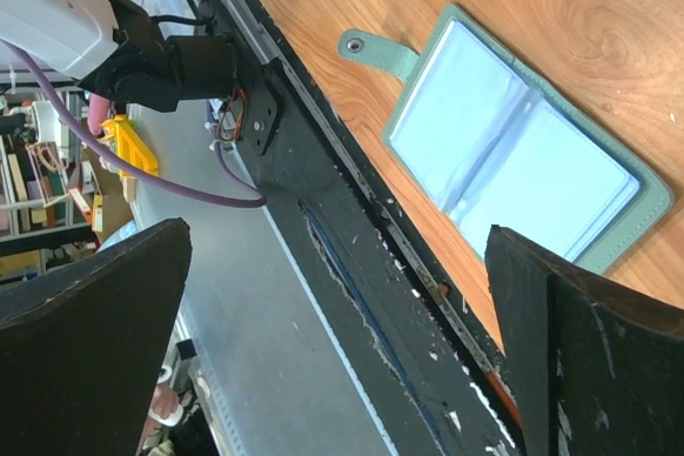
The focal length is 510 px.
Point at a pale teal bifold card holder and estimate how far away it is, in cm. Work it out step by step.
Pixel: (517, 166)
Edge pixels: (348, 30), (620, 257)
Span in pixels = √((620 - 348)² + (257 - 30)²) = 354 px
True span ≈ 19.5 cm
Depth = focal length × true span / span in pixels = 510 × 19.5 / 354 = 28.1 cm
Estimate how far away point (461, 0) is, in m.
0.284
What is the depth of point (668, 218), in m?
0.213
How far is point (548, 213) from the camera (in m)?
0.250
